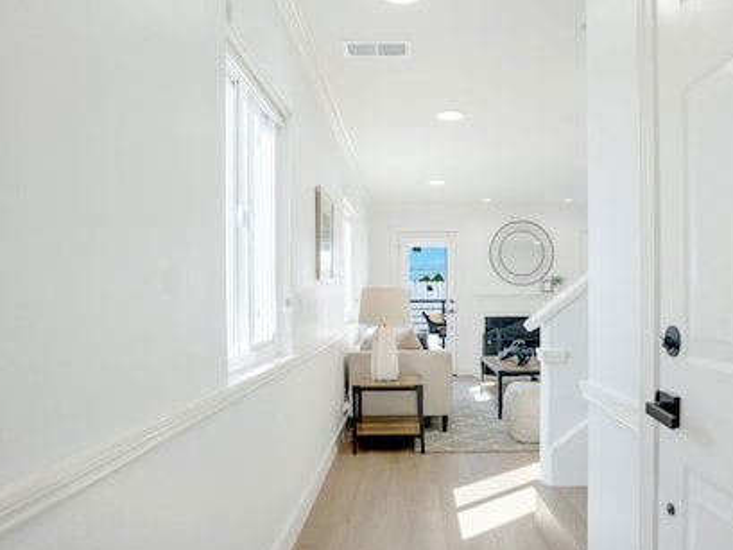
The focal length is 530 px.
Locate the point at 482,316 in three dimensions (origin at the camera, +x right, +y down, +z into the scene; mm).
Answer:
(1772, 620, 7761)

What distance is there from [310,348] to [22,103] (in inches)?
95.0

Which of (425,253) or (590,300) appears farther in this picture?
(425,253)

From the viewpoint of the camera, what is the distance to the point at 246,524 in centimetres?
190

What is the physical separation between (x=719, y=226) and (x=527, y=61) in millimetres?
2373

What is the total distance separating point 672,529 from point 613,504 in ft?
1.14

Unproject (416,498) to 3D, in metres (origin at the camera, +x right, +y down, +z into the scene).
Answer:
(0.31, 1.32, 3.05)

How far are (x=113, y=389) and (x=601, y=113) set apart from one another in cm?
146

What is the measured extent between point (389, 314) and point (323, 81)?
1.76 metres

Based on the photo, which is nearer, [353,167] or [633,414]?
[633,414]

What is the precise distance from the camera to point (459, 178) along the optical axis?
241 inches

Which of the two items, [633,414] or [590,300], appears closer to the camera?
[633,414]

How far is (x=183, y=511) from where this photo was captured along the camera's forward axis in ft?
4.63

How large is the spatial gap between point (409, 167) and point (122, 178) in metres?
4.68

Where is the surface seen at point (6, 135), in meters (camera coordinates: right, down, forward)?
(-0.51, -0.20, 0.84)

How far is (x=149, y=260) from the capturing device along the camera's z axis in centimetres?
127

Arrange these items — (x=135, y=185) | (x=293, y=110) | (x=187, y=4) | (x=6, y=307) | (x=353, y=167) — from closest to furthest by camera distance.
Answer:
(x=6, y=307) → (x=135, y=185) → (x=187, y=4) → (x=293, y=110) → (x=353, y=167)

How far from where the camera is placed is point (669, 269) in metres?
1.12

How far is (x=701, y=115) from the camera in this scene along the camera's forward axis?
1011 mm

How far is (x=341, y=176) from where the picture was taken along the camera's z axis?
481 cm

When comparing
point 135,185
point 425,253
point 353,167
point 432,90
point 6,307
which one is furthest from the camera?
point 425,253

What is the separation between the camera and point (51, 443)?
3.02ft

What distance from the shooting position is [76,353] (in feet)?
3.24
